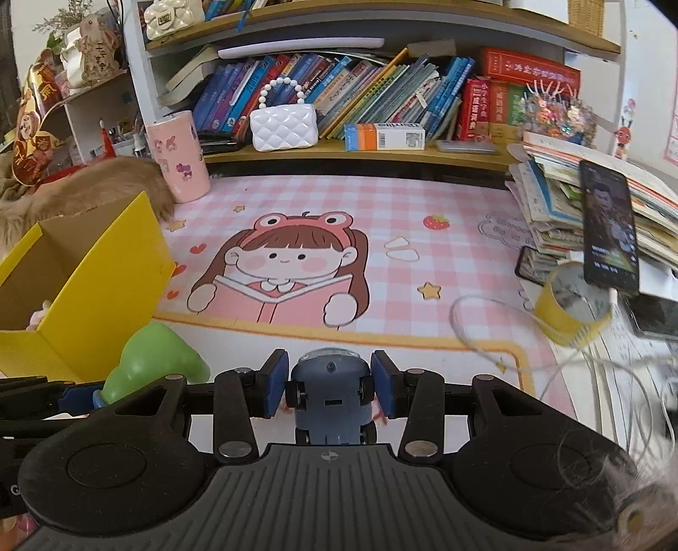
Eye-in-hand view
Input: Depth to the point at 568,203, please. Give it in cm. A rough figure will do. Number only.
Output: 29
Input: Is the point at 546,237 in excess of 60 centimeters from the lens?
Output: no
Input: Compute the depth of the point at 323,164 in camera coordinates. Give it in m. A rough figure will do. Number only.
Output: 0.57
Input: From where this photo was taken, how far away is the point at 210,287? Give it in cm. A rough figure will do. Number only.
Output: 35
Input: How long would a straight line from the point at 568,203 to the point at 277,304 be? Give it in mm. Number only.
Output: 358
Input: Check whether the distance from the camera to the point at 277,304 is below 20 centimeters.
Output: no
